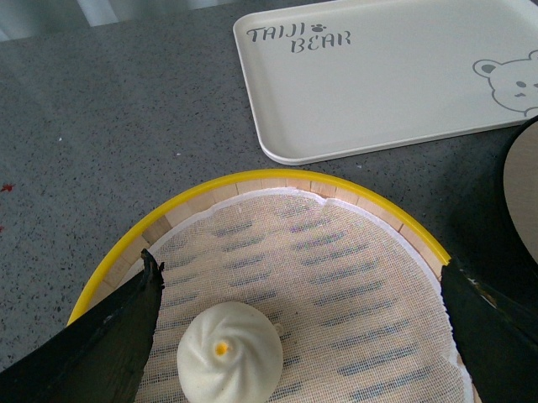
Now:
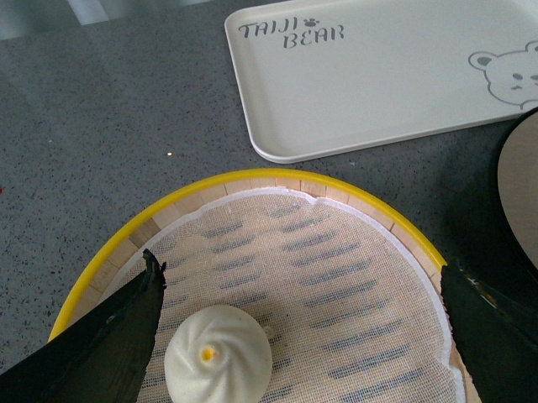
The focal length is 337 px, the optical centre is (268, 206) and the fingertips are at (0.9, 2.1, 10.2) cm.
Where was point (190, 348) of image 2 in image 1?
[203, 343]
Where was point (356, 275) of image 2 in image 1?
[365, 275]
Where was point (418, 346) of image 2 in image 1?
[425, 345]
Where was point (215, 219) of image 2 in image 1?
[226, 218]
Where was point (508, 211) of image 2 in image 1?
[513, 215]
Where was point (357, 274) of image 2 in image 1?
[366, 274]
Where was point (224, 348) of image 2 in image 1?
[237, 343]
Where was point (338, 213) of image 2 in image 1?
[347, 214]
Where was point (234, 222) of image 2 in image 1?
[244, 222]
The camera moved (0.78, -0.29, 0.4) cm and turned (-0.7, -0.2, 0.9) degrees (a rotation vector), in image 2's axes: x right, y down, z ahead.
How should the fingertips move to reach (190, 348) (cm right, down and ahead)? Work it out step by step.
Same point in image 1: (203, 343)
Lens distortion: small
Corrected for the turn = (203, 343) rotated by (0.7, 0.2, -0.9) degrees = (207, 339)
Shift in x = 207 - 190 = 17 px
Pixels from centre = 207 - 268 = -61 px
Depth = (focal length * move right - pixels from centre * move ahead) / shift = (337 * 0.78 - (-61) * 0.4) / 17 = (262.86 - (-24.4)) / 17 = 287.26 / 17 = 16.9 cm
Right of the camera = (x - centre x) * depth / focal length = (190 - 268) * 16.9 / 337 = -3.9 cm
Down from the camera = (y - centre y) * depth / focal length = (348 - 206) * 16.9 / 337 = 7.1 cm
From the fingertips = (right, down, depth) - fingertips = (-3.9, 7.1, 16.9) - (0.9, 2.1, 10.2) = (-4.8, 5.0, 6.7) cm
Would the fingertips close on that exact spot? no
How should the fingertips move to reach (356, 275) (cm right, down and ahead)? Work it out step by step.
Same point in image 1: (365, 275)
Lens distortion: small
Corrected for the turn = (365, 275) rotated by (0.7, 0.2, -0.9) degrees = (367, 269)
Shift in x = 367 - 356 = 11 px
Pixels from centre = 367 - 268 = 99 px
Depth = (focal length * move right - pixels from centre * move ahead) / shift = (337 * 0.78 - 99 * 0.4) / 11 = (262.86 - 39.6) / 11 = 223.26 / 11 = 20.3 cm
Right of the camera = (x - centre x) * depth / focal length = (356 - 268) * 20.3 / 337 = 5.3 cm
Down from the camera = (y - centre y) * depth / focal length = (275 - 206) * 20.3 / 337 = 4.2 cm
From the fingertips = (right, down, depth) - fingertips = (5.3, 4.2, 20.3) - (0.9, 2.1, 10.2) = (4.4, 2.1, 10.1) cm
Would the fingertips close on that exact spot? no
